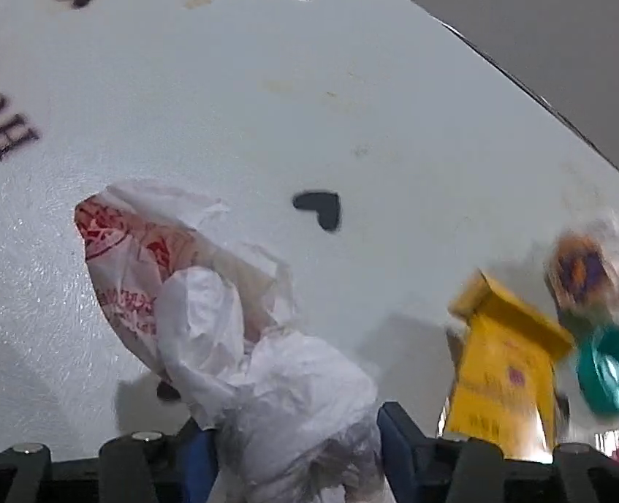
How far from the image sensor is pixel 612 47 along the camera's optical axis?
2.535 ft

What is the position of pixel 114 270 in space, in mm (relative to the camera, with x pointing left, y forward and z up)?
(51, 136, -4)

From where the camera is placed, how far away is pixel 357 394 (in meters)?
0.125

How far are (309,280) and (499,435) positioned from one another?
0.111 meters

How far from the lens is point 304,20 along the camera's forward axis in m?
0.381

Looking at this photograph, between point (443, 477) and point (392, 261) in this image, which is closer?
point (443, 477)

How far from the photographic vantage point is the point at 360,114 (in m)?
0.334

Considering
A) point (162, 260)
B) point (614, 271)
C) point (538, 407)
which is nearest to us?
point (162, 260)

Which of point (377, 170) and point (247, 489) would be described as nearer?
point (247, 489)

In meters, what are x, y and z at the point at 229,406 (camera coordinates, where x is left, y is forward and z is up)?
(0.018, 0.121, -0.036)

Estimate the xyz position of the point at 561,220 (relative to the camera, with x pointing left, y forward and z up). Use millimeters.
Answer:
(-169, 339, 23)

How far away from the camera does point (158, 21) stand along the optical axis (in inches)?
13.18

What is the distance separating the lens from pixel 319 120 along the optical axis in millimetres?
320

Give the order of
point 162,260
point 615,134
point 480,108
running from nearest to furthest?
point 162,260, point 480,108, point 615,134

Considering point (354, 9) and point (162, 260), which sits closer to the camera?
point (162, 260)

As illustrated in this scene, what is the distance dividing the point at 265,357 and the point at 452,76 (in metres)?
0.334

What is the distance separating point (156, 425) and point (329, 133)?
19.4cm

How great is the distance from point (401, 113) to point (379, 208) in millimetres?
90

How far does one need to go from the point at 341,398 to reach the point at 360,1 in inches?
15.26

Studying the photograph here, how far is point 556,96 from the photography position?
895mm

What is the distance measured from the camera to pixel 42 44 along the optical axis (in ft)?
0.967

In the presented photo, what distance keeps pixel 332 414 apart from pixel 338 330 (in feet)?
0.404

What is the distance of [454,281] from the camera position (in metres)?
0.280
